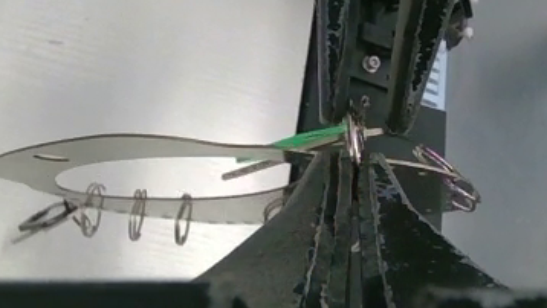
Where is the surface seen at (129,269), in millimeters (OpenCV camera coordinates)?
(-83, 66, 412)

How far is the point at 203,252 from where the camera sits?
433 millimetres

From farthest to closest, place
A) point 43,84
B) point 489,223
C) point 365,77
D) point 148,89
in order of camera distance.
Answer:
point 489,223, point 148,89, point 43,84, point 365,77

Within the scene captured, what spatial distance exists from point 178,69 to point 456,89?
0.243 m

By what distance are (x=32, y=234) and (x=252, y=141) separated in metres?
0.147

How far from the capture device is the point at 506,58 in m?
0.590

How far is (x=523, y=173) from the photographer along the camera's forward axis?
1.870 ft

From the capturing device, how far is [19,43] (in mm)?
412

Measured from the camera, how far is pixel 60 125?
0.412 metres

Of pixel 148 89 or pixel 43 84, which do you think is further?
pixel 148 89

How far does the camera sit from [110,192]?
0.417 m

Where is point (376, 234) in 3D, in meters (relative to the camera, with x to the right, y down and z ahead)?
(0.015, 0.011, 0.095)

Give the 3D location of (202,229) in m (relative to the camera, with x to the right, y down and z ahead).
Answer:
(-0.043, 0.047, 0.436)

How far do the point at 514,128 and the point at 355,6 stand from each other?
1.592 feet

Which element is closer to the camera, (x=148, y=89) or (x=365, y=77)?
(x=365, y=77)

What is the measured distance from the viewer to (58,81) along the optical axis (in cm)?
41.7

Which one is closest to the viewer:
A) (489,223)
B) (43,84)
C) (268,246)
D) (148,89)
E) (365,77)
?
(268,246)

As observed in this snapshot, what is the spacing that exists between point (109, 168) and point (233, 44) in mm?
122

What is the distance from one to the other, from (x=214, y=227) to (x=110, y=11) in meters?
0.155

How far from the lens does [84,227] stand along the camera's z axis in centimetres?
40.5

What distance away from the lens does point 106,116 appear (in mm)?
425

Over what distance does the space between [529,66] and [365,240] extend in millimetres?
564
